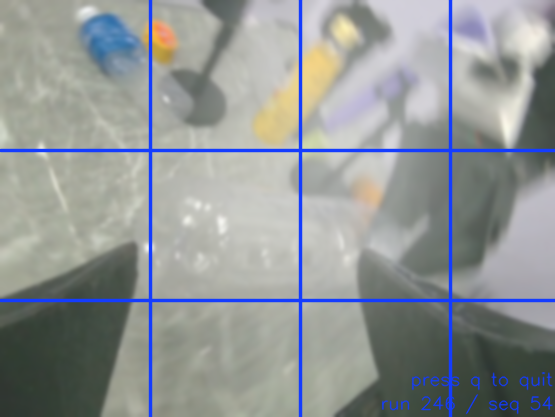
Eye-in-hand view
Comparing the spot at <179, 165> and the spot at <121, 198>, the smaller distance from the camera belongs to the spot at <121, 198>.
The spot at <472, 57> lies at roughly 214 mm from the camera.
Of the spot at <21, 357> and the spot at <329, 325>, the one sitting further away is the spot at <329, 325>.
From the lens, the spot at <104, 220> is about 424 mm away.
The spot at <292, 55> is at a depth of 833 mm.
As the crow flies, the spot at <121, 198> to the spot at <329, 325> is 312 mm.
